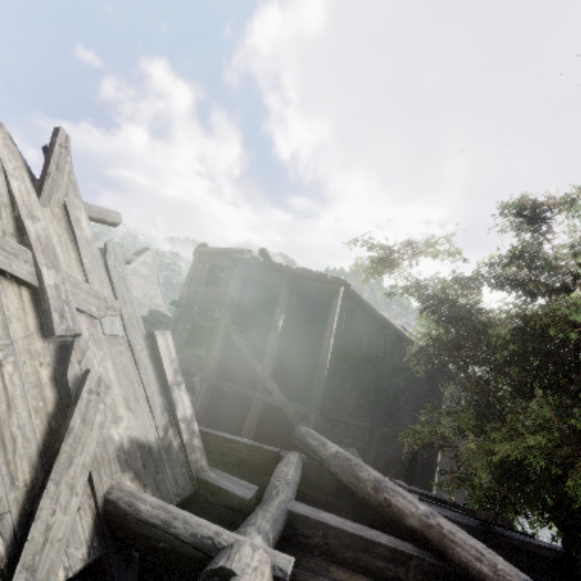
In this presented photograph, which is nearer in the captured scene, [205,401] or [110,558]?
[110,558]

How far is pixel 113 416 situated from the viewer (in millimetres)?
5129

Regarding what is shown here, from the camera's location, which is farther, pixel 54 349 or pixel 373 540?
pixel 373 540

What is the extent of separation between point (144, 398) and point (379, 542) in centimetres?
317

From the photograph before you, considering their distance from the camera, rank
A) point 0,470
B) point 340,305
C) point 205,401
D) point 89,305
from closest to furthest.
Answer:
point 0,470 < point 89,305 < point 205,401 < point 340,305

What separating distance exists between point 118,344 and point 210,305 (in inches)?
637

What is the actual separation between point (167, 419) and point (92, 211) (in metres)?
2.86

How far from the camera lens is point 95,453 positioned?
14.9 feet

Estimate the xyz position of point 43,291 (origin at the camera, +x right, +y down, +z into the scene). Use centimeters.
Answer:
(-247, 0, 481)

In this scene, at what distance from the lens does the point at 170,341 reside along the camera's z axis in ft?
21.3

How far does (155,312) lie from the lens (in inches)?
1078

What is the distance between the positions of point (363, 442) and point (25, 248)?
62.5ft

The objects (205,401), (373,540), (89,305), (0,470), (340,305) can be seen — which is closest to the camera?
(0,470)

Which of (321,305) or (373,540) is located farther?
(321,305)

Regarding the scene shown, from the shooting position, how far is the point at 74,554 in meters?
4.11

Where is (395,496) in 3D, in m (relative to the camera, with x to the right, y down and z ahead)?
(1.39, 2.74, 6.77)

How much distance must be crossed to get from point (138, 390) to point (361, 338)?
17.8 meters

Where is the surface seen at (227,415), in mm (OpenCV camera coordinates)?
(-2920, 5620, 22503)

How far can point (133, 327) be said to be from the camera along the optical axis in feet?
19.8

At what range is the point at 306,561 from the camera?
5.80 m

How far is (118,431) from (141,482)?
1.88 feet

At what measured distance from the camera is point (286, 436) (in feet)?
72.2

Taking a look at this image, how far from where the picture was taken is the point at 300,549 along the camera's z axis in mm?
5863
